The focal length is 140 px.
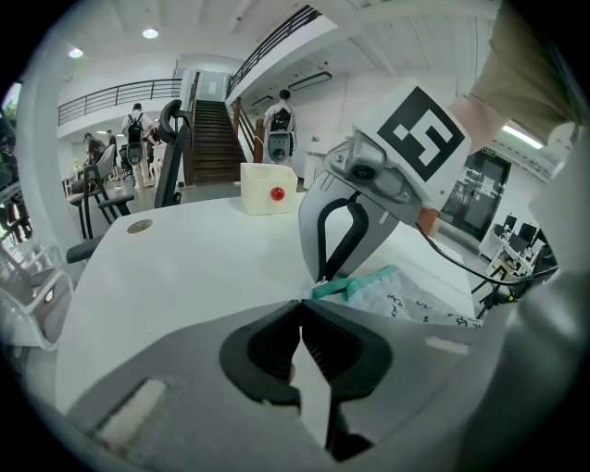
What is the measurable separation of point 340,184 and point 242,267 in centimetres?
15.4

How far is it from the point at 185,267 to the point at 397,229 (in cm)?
50.0

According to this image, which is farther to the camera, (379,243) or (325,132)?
(325,132)

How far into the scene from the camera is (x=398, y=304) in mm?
134

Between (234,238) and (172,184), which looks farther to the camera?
(172,184)

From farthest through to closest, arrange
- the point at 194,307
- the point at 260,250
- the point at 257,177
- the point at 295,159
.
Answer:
the point at 295,159
the point at 257,177
the point at 260,250
the point at 194,307

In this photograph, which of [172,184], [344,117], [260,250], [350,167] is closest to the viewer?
[350,167]

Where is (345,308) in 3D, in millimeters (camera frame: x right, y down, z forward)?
(36, 52, 90)

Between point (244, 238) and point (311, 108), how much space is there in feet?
12.415

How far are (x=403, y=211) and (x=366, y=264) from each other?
0.126 meters

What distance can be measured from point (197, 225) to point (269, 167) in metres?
0.221

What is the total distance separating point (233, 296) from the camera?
0.139 metres

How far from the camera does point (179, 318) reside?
102 mm

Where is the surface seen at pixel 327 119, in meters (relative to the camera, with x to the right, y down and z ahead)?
(0.682, -2.451, 2.381)

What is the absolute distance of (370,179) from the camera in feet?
0.325

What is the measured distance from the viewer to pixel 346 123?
2.117 metres

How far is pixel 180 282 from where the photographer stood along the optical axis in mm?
136

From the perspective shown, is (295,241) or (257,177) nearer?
(295,241)

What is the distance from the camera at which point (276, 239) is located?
0.798 ft

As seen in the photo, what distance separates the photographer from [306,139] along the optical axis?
9.612 ft

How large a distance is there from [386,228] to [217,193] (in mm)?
2326

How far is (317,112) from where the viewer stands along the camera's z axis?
248.1 centimetres

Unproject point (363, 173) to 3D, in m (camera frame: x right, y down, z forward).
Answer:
(0.053, -0.048, 0.096)
